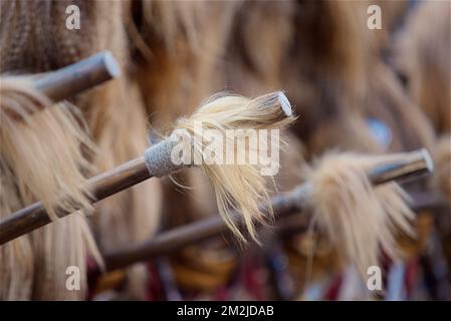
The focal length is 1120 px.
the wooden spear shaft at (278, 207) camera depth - 160.7 cm
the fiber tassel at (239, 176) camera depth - 128.0 cm
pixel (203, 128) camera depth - 126.2 cm
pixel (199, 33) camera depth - 180.5 cm
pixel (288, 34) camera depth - 206.9 cm
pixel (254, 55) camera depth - 203.1 cm
